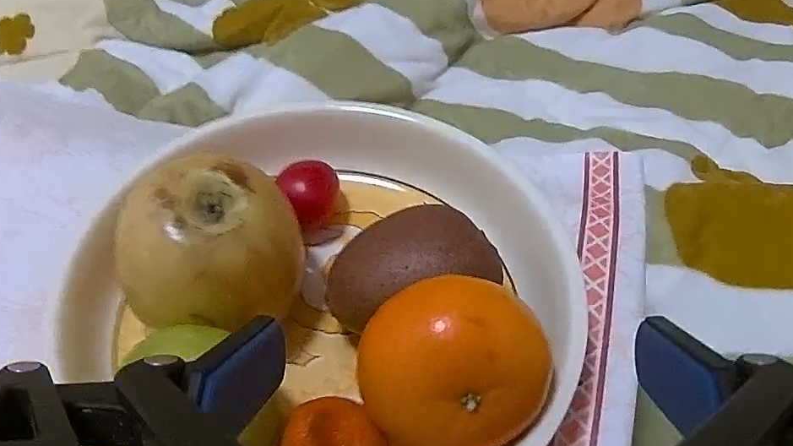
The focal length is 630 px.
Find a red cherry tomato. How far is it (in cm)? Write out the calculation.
Pixel: (310, 187)
Opposite edges: (297, 161), (331, 224)
Span in the image = √((331 - 297)² + (224 - 161)²) = 72 px
Real span ≈ 3.0 cm
Distance from the camera = focal length · real span / span in the image = 630 · 3.0 / 72 = 26.2 cm
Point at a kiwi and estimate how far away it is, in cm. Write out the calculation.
Pixel: (414, 252)
Opposite edges: (324, 291), (486, 235)
Span in the image = √((486 - 324)² + (291 - 235)²) = 171 px
Real span ≈ 6.2 cm
Distance from the camera = focal length · real span / span in the image = 630 · 6.2 / 171 = 22.8 cm
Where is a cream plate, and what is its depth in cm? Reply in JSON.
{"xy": [557, 248], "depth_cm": 23.2}
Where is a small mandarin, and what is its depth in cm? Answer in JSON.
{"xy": [334, 443], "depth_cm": 17.3}
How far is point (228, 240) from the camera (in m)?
0.195
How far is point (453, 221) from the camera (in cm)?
22.7
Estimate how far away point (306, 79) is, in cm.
58.1
